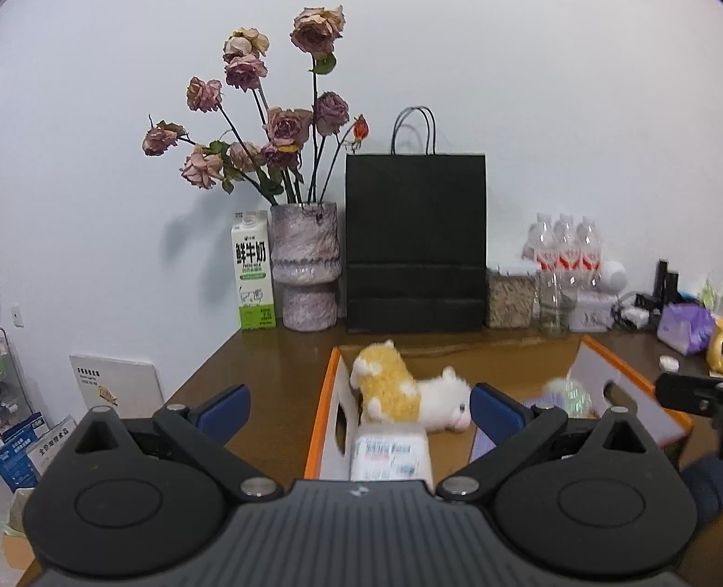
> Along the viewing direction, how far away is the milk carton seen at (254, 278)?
65.2 cm.
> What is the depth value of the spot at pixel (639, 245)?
66.0 cm.
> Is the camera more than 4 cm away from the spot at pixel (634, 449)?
Yes.
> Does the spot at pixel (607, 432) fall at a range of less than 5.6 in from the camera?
Yes.
